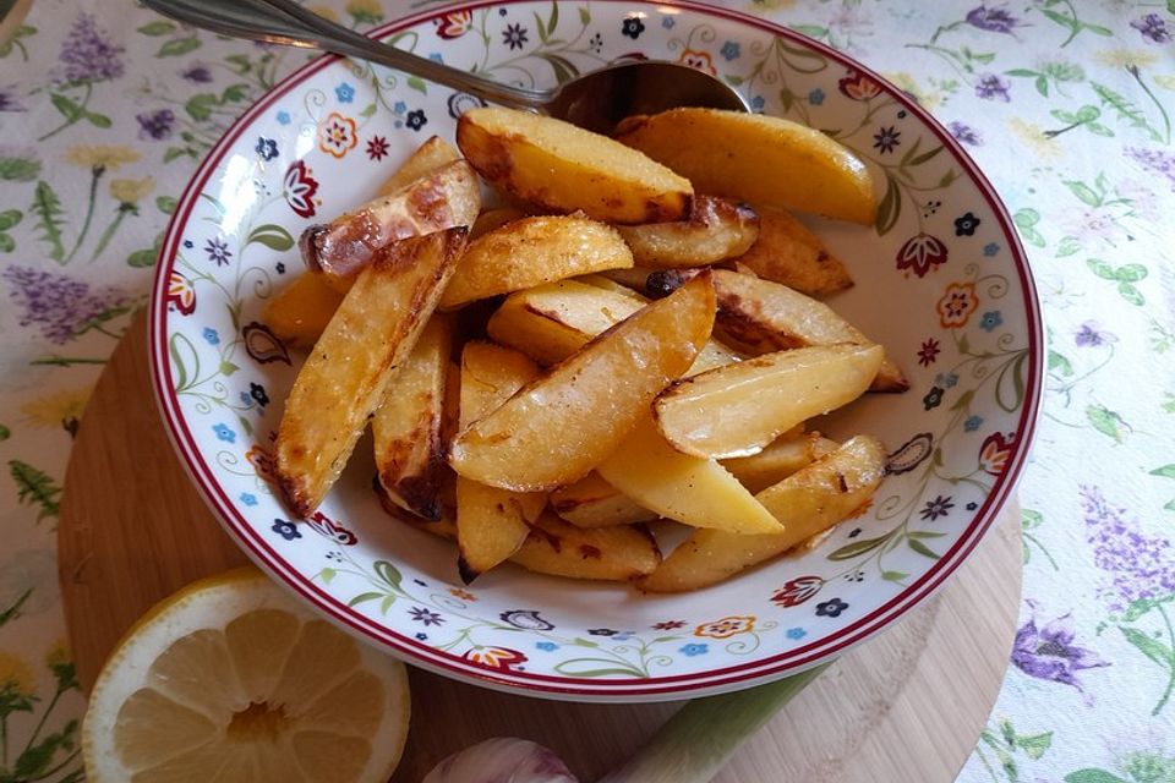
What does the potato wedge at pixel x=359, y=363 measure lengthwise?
around 0.076 meters
